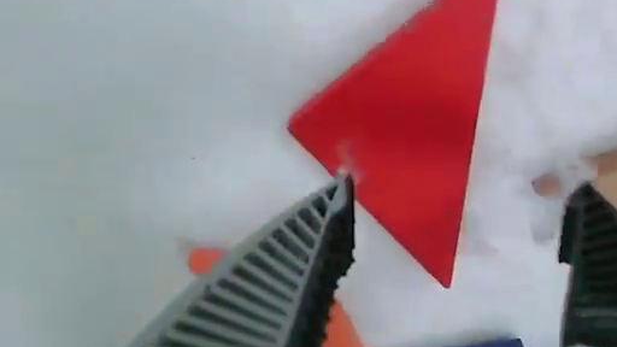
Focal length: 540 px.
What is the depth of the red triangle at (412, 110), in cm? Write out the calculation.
Physical span ~ 4.4 cm
Opposite edges: (318, 95), (476, 121)
Span in pixels = sqrt((476 - 318)**2 + (121 - 95)**2) = 160 px
Depth = focal length * physical span / span in pixels = 540 * 4.4 / 160 = 14.8 cm
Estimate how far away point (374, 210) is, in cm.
15.8
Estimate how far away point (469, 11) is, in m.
0.136
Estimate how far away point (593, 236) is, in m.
0.104
